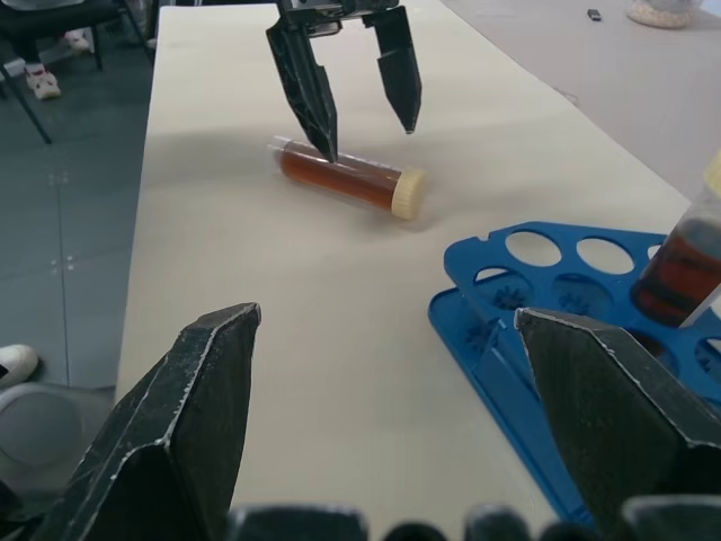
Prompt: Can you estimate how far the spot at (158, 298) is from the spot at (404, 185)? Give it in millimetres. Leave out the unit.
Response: 160

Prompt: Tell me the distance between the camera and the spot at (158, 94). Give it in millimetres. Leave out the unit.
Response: 414

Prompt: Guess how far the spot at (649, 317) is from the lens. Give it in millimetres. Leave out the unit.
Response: 193

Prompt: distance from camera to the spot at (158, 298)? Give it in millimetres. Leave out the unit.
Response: 243

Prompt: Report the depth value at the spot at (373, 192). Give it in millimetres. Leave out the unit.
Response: 287

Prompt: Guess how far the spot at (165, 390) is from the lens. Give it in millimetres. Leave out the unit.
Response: 63

